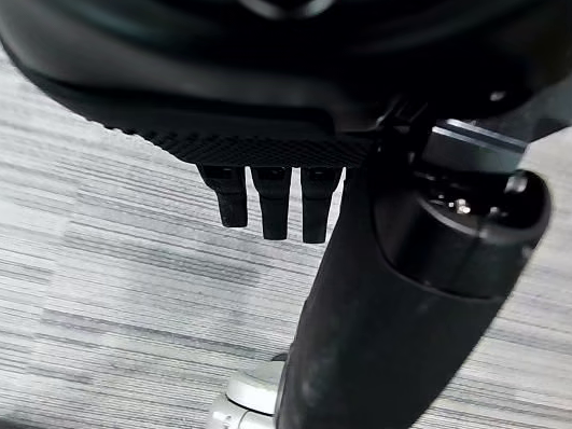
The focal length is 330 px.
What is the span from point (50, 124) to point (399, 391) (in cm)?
63.8

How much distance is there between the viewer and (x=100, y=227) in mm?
527

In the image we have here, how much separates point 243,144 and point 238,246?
0.465 m

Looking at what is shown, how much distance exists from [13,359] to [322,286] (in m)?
0.625

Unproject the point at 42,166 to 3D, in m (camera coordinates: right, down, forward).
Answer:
(-0.374, -0.072, 0.533)

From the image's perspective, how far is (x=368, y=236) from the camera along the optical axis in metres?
0.060

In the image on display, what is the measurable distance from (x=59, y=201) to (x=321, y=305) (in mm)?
580

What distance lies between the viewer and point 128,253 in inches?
20.67

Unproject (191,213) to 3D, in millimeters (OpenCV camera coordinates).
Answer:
(-152, 0, 538)

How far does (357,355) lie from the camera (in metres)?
0.065

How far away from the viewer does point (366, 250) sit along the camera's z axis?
6.0 centimetres

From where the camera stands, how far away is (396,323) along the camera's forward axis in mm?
59

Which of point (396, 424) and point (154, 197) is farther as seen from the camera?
point (154, 197)

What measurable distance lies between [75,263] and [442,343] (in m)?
0.581

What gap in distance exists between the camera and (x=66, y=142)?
0.539 metres

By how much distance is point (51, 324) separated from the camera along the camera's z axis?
0.506m

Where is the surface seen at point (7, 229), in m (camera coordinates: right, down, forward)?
(-0.422, 0.023, 0.520)

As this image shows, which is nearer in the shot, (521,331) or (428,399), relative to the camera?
(428,399)

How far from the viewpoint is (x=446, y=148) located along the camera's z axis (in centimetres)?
5.2

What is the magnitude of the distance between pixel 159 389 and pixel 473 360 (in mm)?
523

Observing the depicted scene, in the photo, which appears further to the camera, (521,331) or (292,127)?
(521,331)
